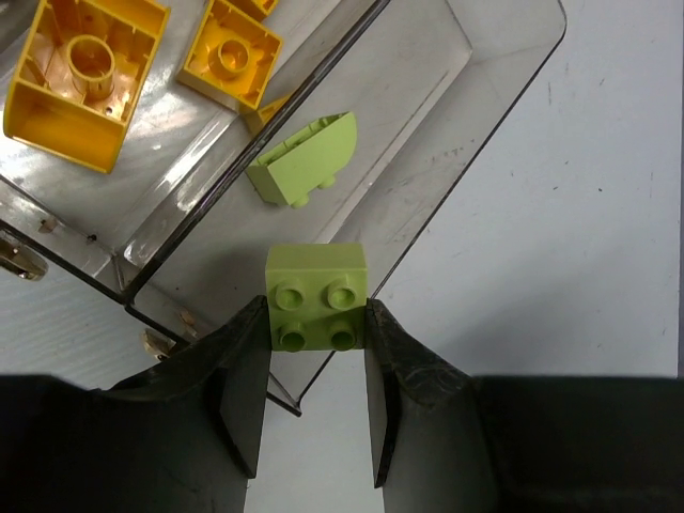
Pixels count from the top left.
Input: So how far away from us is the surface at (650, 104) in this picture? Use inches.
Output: 14.2 inches.
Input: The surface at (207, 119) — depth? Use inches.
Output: 7.3 inches.
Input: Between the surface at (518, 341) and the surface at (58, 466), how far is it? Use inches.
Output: 13.5 inches.
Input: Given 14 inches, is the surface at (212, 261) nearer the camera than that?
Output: Yes.
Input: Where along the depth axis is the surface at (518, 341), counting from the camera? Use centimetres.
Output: 33.1 centimetres.
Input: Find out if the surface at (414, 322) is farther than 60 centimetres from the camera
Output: No.
